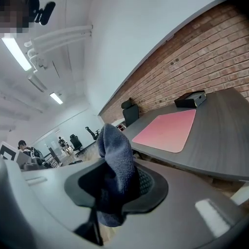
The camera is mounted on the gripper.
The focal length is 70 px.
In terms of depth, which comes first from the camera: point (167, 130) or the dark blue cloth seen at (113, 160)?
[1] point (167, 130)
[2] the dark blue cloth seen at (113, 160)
[2] the dark blue cloth seen at (113, 160)
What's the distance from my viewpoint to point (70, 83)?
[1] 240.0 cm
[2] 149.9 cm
[1] 240.0 cm
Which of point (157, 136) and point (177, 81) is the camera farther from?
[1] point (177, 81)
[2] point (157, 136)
[1] point (177, 81)
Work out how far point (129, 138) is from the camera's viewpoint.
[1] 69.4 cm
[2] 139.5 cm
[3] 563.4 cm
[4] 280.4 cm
[1] 69.4 cm
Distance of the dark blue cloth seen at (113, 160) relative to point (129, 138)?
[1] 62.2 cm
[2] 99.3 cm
[1] 62.2 cm
